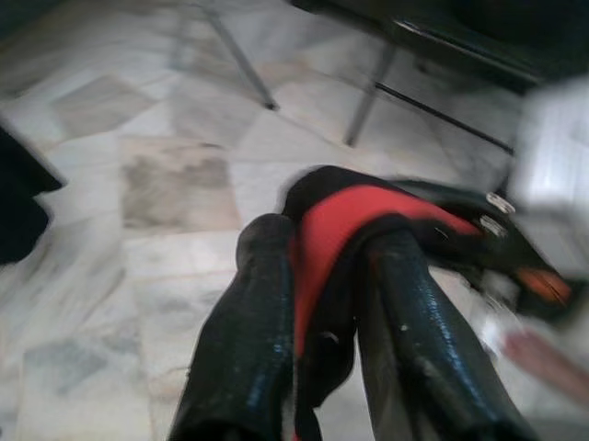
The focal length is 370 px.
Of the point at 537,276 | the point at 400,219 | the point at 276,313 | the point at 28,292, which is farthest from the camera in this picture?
the point at 28,292

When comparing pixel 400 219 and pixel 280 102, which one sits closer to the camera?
pixel 400 219

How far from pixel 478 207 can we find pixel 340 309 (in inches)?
3.27

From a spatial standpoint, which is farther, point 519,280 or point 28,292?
point 28,292

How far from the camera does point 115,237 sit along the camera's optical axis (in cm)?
94.0

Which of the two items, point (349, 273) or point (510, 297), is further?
point (510, 297)

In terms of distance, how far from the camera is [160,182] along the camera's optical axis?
1.021m

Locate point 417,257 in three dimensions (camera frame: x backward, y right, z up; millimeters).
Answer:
(-75, 24, -6)

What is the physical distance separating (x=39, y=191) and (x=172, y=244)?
30.9 cm

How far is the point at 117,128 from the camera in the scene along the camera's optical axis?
111.7 cm

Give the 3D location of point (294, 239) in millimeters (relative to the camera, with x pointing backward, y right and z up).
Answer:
(-91, -1, -3)

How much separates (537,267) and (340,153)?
38.02 inches

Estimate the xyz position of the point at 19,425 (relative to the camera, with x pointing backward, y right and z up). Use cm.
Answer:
(-75.2, -56.5, -40.6)

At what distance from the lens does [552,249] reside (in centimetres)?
12.9

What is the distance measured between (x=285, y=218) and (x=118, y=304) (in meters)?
0.891

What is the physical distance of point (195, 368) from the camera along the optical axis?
6.6 cm

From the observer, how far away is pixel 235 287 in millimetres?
71

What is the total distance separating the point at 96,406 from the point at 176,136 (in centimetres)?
72.9

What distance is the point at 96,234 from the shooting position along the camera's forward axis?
94.3cm

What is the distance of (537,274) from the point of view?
13.1 centimetres

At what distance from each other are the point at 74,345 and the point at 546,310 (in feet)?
3.070

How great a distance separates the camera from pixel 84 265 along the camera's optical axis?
0.904 m

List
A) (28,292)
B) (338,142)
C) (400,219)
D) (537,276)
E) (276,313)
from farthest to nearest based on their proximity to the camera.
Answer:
(338,142) > (28,292) > (537,276) > (400,219) > (276,313)
